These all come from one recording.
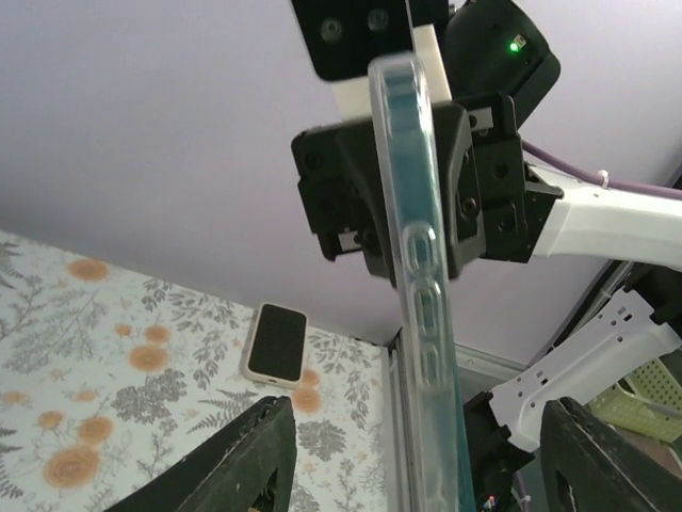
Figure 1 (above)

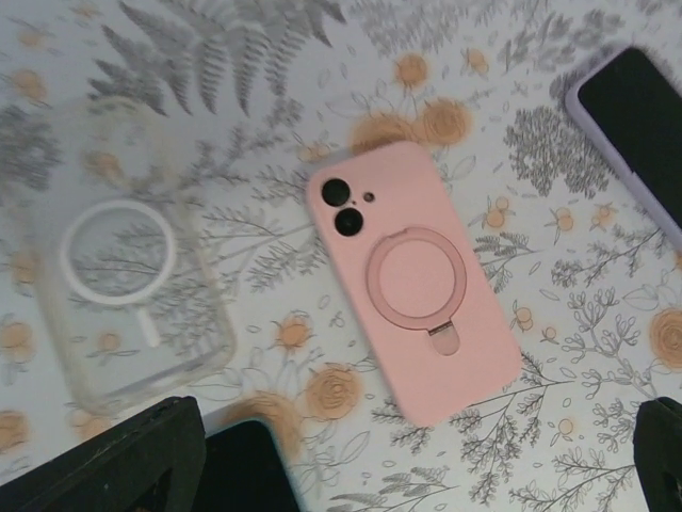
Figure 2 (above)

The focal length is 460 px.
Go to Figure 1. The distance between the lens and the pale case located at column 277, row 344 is 25.4in.
